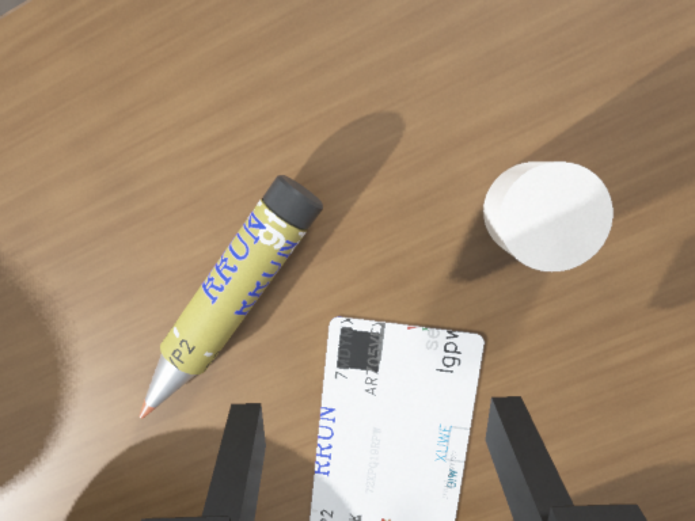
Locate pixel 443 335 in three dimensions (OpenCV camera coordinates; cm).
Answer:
(3.3, 2.6, 17.8)

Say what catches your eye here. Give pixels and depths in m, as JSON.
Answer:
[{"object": "card", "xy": [394, 421], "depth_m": 0.186}, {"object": "marker", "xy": [232, 286], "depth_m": 0.163}, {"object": "cap", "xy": [549, 215], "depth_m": 0.144}]

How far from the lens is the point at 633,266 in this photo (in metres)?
0.17

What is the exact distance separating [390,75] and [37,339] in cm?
16.0

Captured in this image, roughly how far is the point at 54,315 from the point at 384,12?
0.16 metres

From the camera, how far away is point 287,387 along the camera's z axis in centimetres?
18.7

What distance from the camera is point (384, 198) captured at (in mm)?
172

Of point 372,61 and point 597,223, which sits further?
point 372,61

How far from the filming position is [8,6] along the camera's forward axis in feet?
2.35

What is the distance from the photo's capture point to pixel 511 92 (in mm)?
162

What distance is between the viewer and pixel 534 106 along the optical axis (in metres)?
0.16

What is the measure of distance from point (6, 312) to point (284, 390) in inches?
4.24

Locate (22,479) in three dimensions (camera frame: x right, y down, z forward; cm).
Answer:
(-12.9, 8.7, 20.4)

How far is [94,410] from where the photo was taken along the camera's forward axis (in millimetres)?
195

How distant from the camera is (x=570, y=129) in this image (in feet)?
0.53

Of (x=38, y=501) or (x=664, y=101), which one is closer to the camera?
(x=664, y=101)

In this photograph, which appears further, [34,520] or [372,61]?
[34,520]

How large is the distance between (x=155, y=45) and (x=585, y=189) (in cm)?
14.1
